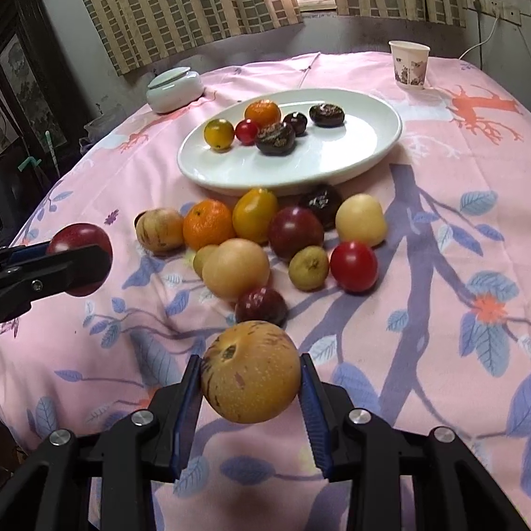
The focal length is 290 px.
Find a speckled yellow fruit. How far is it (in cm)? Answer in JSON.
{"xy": [251, 365], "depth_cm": 9.8}
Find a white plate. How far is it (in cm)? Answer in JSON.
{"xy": [332, 156], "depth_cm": 26.8}
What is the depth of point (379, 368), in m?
0.150
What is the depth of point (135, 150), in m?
0.454
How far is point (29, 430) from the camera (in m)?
0.162
